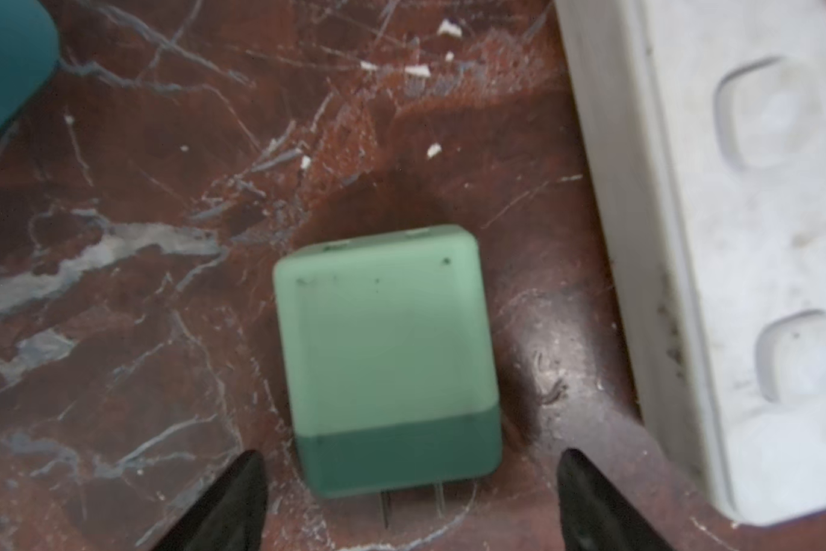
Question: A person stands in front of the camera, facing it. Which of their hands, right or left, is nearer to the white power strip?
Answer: Left.

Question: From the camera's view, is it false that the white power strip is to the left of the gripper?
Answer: Yes.

